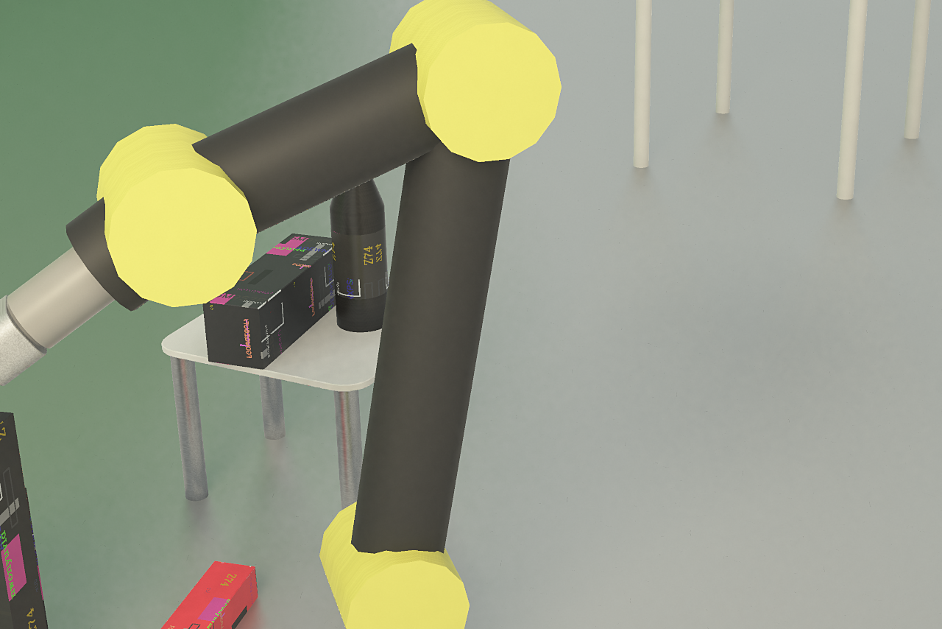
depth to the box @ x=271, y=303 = 1.69 m.
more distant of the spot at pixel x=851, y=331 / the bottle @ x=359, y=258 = The spot at pixel x=851, y=331.
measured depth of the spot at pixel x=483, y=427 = 1.98 m.
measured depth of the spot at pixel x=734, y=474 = 1.85 m.
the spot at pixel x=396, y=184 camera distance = 2.83 m.
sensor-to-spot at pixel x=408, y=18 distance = 1.27 m.
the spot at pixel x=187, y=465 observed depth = 1.81 m.
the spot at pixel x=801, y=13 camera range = 3.95 m.
